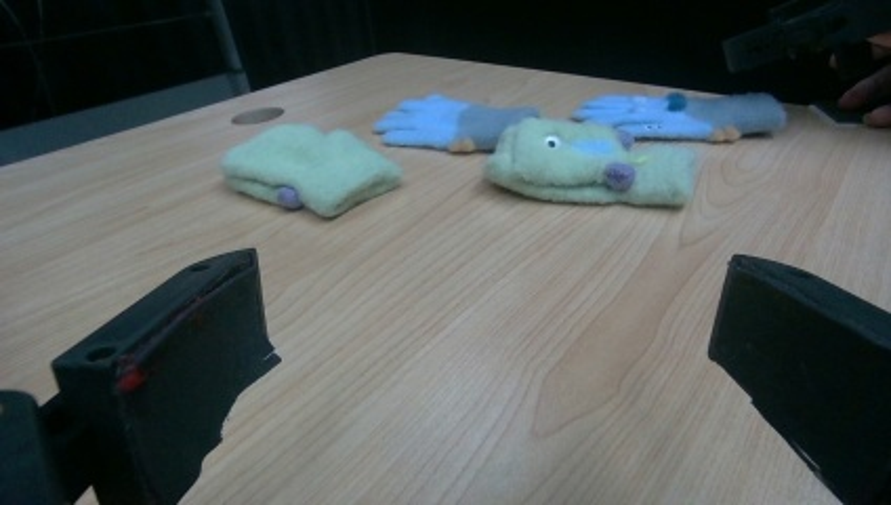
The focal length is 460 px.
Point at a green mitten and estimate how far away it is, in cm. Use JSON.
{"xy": [299, 167], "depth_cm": 27.9}
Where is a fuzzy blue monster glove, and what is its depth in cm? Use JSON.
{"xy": [713, 120], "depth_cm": 31.1}
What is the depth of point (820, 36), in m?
0.279
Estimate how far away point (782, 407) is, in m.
0.074
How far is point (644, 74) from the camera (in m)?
0.497
